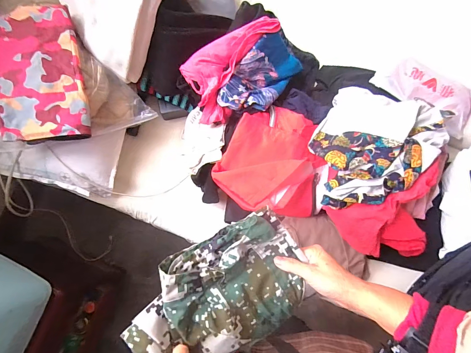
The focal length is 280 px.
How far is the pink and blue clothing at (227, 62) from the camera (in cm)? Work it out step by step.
Opposite edges: (198, 106), (296, 58)
Physical size ≈ 27.4 cm
Size in the image = √((296 − 198)² + (106 − 58)²) = 109 px
Distance from the camera = focal length × physical size / size in the image = 280 × 27.4 / 109 = 70.4 cm
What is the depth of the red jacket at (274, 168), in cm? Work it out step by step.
Opposite edges: (214, 165), (324, 165)
Physical size ≈ 26.5 cm
Size in the image = 324 − 214 = 110 px
Distance from the camera = focal length × physical size / size in the image = 280 × 26.5 / 110 = 67.5 cm
